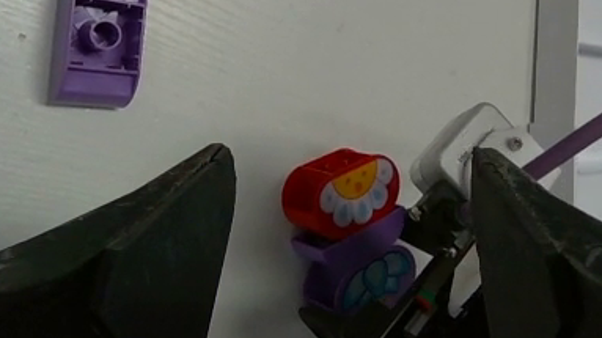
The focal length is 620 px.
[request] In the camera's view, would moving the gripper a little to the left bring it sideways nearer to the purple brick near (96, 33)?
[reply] yes
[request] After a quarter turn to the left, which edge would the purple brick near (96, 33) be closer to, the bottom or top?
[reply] bottom
